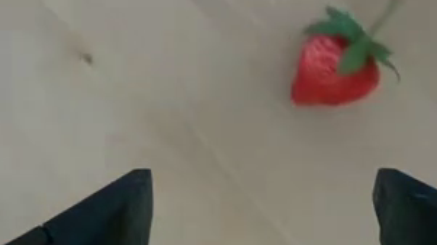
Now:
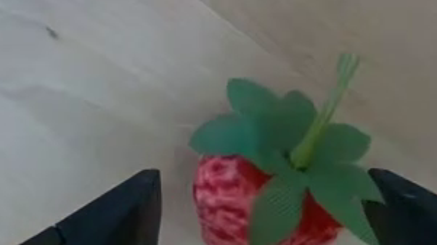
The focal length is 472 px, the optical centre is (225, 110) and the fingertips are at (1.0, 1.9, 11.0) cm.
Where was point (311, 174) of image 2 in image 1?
[372, 44]
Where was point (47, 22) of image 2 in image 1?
out of view
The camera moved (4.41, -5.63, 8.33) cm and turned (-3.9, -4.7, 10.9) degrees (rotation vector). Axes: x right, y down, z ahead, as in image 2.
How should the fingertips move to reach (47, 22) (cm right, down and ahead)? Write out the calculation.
Match in image 1: out of view, so can't triangulate
Depth by eye ≈ 11.1 cm
Right of the camera = (x - centre x) × depth / focal length = (47 - 225) × 11.1 / 472 = -4.2 cm
Down from the camera = (y - centre y) × depth / focal length = (22 - 110) × 11.1 / 472 = -2.1 cm
From the fingertips = (right, down, depth) - fingertips = (-4.2, -2.1, 11.1) - (1.0, 1.9, 11.0) = (-5.2, -4.0, 0.1) cm
Between the fingers? no
